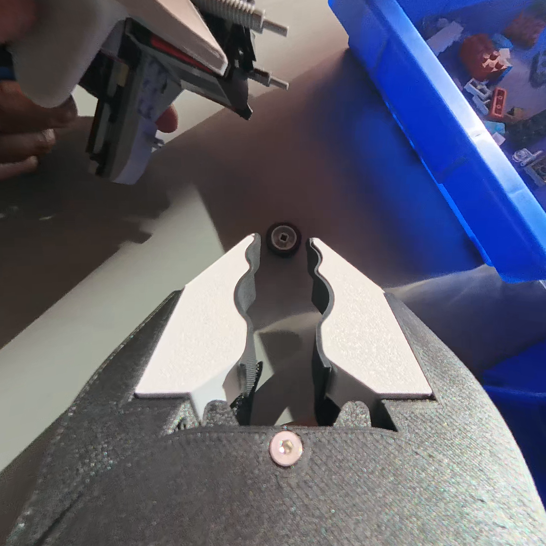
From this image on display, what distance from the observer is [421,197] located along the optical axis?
16.9 centimetres

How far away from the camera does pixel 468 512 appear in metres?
0.043

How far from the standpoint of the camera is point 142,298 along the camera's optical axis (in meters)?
0.155

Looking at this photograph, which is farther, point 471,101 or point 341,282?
point 471,101

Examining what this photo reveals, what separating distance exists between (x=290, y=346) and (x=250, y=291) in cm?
5.5

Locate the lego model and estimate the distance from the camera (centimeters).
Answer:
(147, 90), 11.9 centimeters

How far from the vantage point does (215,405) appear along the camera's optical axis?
0.203 feet

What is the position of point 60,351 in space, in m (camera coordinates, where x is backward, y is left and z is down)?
(-0.149, 0.111, 0.041)

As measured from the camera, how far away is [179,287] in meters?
0.157

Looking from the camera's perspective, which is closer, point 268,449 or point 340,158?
point 268,449

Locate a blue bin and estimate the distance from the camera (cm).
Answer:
(427, 125), 13.4 cm

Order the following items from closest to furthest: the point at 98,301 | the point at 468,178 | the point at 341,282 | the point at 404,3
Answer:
the point at 341,282 < the point at 468,178 < the point at 98,301 < the point at 404,3

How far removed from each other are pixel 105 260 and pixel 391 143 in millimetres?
196

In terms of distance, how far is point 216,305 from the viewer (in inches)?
3.53

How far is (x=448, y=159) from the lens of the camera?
0.131m

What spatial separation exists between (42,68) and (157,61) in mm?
41

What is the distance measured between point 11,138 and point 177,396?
15.7 centimetres

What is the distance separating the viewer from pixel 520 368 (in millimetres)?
126

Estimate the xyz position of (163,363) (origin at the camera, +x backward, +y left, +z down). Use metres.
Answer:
(-0.072, 0.028, 0.023)
